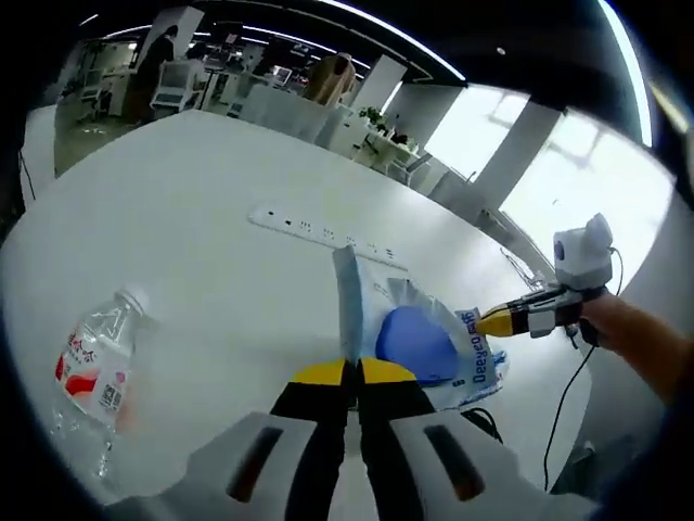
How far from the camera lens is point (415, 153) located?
3287 mm

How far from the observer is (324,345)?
22.6cm

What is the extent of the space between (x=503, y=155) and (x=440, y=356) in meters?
3.187

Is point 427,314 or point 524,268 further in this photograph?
point 524,268

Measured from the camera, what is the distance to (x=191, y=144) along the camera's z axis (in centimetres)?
38.8

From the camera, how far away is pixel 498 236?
1.991m

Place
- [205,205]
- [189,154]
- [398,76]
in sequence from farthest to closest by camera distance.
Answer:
[398,76] > [189,154] > [205,205]

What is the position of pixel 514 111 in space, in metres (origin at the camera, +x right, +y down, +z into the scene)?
(2.352, -2.140, 2.166)

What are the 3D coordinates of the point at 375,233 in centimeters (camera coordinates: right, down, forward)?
(4.7, -5.1, 47.2)

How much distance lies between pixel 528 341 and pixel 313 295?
632 millimetres

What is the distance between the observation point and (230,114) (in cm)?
196.3

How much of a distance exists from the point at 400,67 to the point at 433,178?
11.606 ft

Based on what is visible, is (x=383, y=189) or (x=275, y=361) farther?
(x=383, y=189)

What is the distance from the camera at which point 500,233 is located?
197.9 centimetres

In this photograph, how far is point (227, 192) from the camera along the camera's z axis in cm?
33.1

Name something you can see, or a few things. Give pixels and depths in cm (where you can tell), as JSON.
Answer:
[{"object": "white table", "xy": [206, 206], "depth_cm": 28.2}, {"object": "bag", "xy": [428, 347], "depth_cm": 17.0}, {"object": "water bottle", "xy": [92, 364]}]

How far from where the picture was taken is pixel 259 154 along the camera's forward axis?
1.646 ft

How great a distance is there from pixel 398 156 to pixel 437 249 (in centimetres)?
324.7
